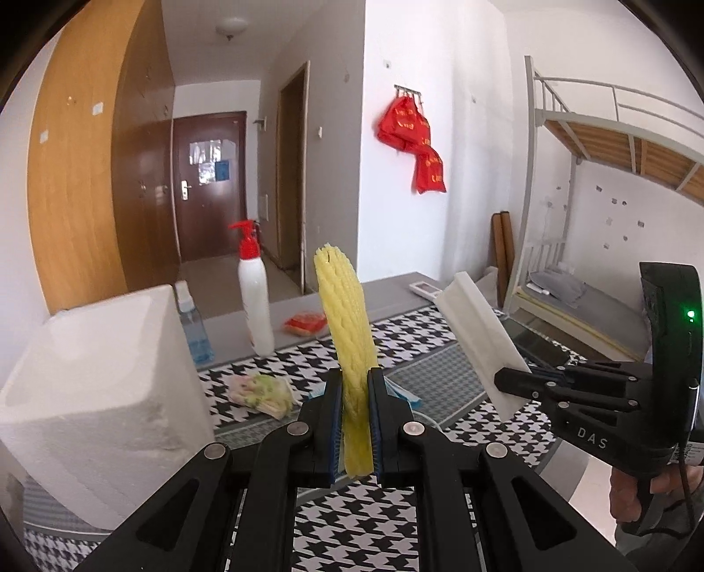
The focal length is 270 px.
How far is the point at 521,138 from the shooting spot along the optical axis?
5.743 feet

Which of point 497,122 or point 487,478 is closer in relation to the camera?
point 487,478

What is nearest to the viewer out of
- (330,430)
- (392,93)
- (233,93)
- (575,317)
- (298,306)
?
(330,430)

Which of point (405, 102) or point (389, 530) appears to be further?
point (405, 102)

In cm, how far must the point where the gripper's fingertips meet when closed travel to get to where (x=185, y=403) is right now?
14.1

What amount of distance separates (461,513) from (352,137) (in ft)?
5.156

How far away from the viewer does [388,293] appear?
611 mm

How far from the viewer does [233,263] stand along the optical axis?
3.135 meters

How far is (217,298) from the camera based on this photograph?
223.8 cm

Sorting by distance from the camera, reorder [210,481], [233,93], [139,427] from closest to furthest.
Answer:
[210,481] → [139,427] → [233,93]

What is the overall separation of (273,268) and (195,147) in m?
2.035

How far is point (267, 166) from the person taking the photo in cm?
270.6

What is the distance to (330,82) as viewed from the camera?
1.306 meters

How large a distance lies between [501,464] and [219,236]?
154.71 inches

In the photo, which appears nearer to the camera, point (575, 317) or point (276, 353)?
point (276, 353)

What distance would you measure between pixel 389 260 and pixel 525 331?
124.4 cm

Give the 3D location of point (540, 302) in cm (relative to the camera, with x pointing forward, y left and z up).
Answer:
(124.8, -104.0, 2.0)

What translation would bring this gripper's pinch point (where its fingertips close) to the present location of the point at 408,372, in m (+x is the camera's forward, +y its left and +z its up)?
(0.239, -0.077, -0.058)

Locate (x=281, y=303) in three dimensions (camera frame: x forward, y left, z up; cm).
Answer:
(54.8, 14.9, 0.6)

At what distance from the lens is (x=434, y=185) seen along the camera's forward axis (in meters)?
1.466

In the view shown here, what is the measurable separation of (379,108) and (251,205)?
9.011ft

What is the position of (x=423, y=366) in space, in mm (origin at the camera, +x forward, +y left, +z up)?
(384, -103, -88)

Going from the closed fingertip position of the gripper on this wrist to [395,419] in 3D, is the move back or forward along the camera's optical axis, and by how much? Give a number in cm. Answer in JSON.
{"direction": "back", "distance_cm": 4.6}

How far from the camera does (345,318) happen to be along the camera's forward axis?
0.121 meters

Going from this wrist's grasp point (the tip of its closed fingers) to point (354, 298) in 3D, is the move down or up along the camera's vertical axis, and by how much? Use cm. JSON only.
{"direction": "up", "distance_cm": 3.8}

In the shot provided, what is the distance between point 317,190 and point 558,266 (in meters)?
1.875

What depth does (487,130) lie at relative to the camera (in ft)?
5.299
